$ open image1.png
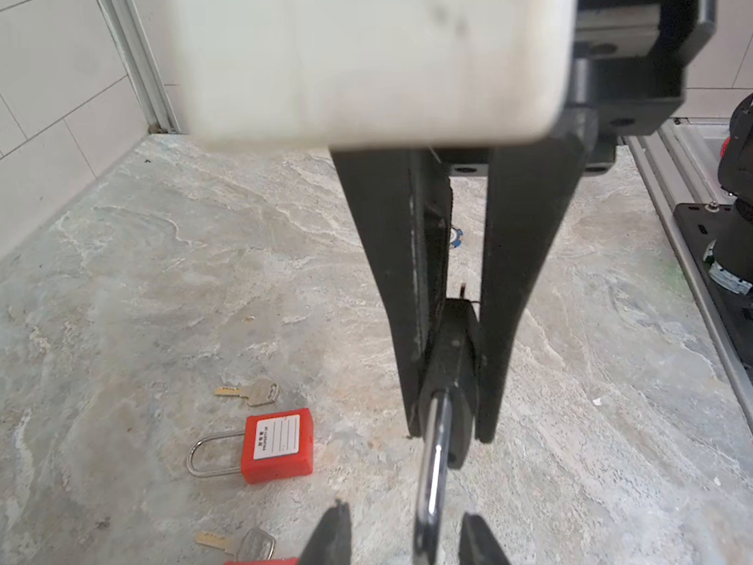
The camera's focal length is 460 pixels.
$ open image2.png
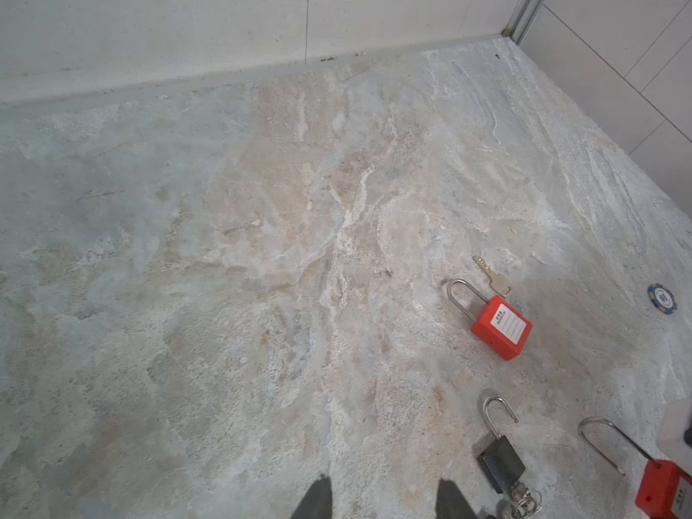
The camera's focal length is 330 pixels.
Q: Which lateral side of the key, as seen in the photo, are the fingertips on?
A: Left.
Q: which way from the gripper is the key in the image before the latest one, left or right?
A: Left.
